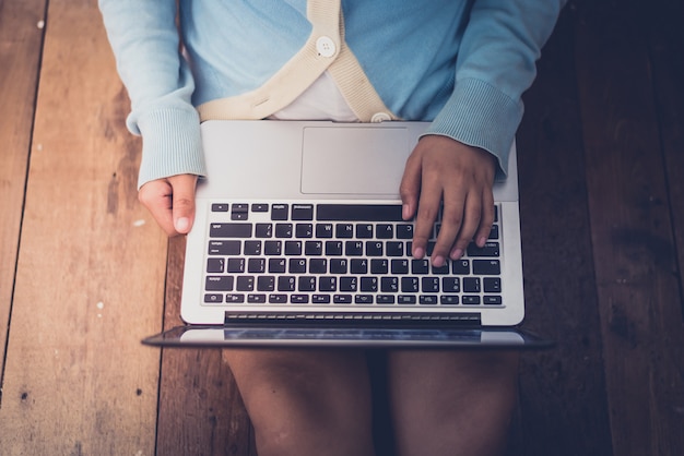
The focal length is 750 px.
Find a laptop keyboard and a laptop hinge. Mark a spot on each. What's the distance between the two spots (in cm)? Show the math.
Laptop keyboard: pixel (337, 259), depth: about 69.9 cm
Laptop hinge: pixel (355, 319), depth: about 68.3 cm
Gap in the image plane: about 5.6 cm
Depth gap = 69.9 - 68.3 = 1.6 cm
Total distance = sqrt(gap in the image plane^2 + depth gap^2) = sqrt(5.6^2 + 1.6^2) = 5.8 cm
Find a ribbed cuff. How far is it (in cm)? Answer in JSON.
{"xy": [480, 119], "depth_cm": 70.4}
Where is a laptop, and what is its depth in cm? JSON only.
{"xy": [333, 248], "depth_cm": 70.1}
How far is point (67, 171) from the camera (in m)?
0.931
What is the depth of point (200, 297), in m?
0.688
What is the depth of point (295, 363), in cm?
73.3
